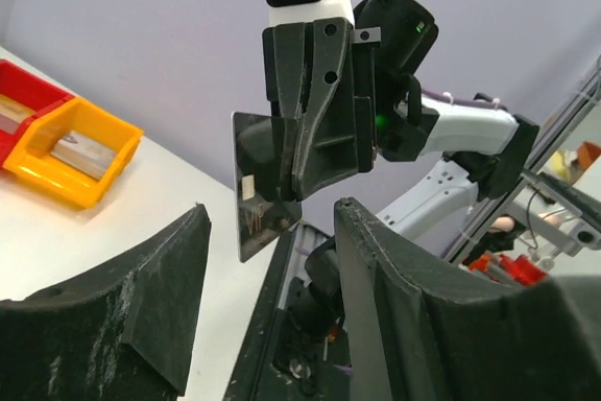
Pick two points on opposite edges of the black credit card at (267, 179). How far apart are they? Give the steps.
Actual size ≈ 6.4 cm
Edge pixels: (263, 116), (271, 241)
Apparent size = sqrt((271 - 263)^2 + (241 - 116)^2) = 125 px
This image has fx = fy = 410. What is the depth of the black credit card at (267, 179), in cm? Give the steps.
Distance from the camera = focal length * actual size / apparent size = 410 * 6.4 / 125 = 21.0 cm
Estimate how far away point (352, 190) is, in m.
0.865
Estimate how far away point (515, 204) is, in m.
0.800
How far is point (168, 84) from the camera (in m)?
0.846
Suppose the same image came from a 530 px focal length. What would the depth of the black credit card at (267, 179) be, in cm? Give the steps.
Distance from the camera = focal length * actual size / apparent size = 530 * 6.4 / 125 = 27.1 cm
